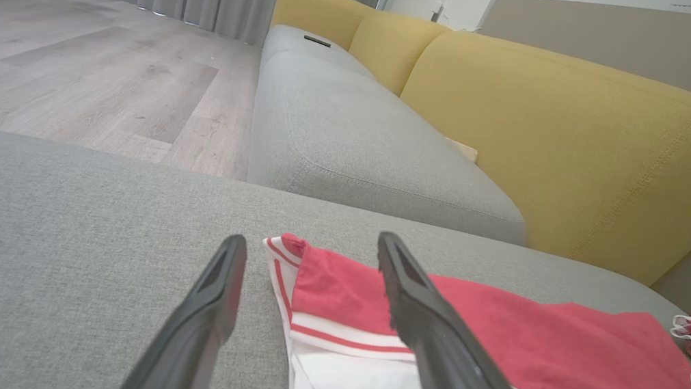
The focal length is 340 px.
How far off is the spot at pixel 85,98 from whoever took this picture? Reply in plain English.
Depth: 111.0 cm.
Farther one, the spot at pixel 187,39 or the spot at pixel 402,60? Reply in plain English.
It would be the spot at pixel 187,39.
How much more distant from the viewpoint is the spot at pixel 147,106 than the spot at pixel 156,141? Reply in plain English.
Approximately 19.3 cm.
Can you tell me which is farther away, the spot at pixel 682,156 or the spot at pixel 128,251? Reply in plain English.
The spot at pixel 682,156 sits farther back.
